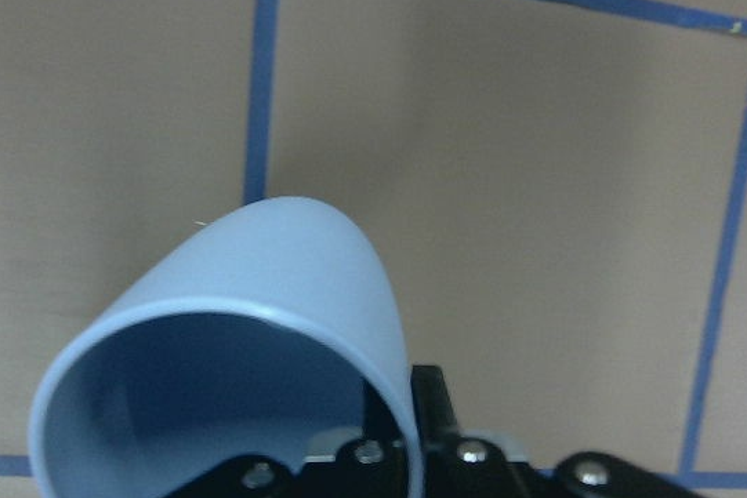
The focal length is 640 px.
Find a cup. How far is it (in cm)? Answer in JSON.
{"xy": [185, 402], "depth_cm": 19.2}
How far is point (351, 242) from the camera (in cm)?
20.7
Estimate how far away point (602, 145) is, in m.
0.294
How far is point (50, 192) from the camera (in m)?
0.266
